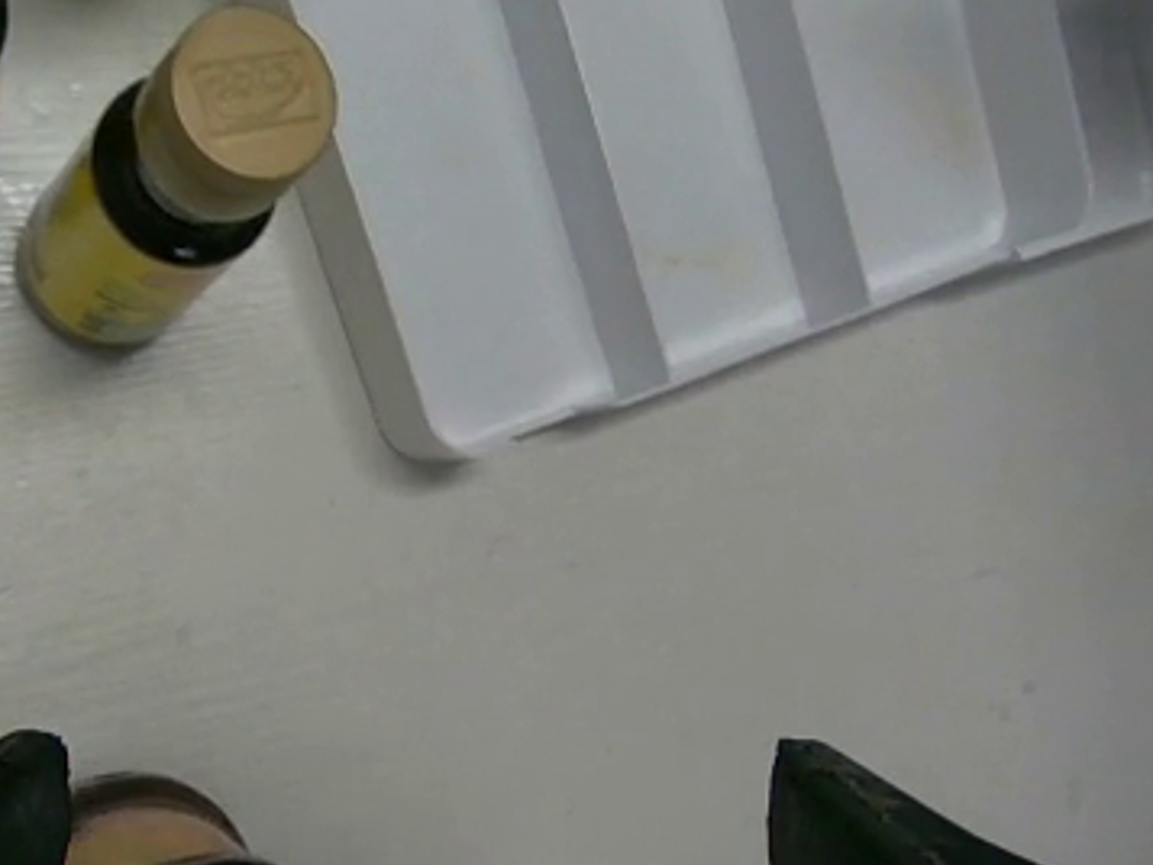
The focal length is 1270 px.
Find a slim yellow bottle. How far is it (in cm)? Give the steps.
Position in the image: (169, 192)
Edge pixels: (101, 121), (256, 236)
Apparent size = √((256 - 101)² + (236 - 121)²) = 193 px
Real size ≈ 3.4 cm
Distance = focal length · real size / apparent size = 1270 · 3.4 / 193 = 22.4 cm
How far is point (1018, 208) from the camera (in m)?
0.461
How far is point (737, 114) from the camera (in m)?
0.412
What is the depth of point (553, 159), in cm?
38.4
